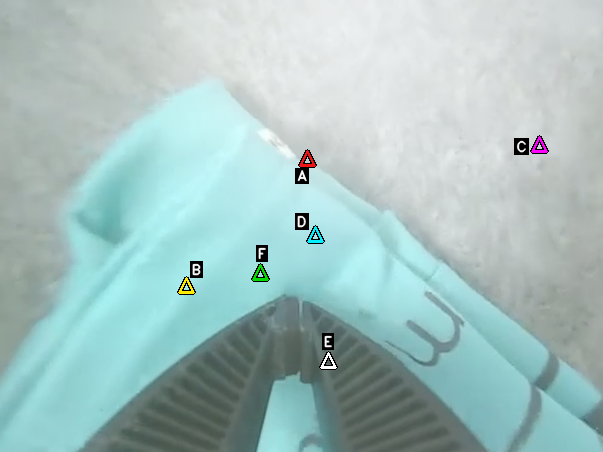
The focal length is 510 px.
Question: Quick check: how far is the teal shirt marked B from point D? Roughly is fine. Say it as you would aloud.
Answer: three centimetres

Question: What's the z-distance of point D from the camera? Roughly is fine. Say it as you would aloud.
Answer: thirteen centimetres

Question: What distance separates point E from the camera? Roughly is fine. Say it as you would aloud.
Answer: eleven centimetres

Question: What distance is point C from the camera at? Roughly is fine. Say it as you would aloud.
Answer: fourteen centimetres

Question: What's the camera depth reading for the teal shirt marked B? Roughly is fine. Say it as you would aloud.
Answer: thirteen centimetres

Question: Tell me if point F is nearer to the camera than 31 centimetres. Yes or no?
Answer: yes

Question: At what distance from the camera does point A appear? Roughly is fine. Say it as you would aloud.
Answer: fourteen centimetres

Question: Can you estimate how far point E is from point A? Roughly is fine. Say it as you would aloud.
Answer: six centimetres

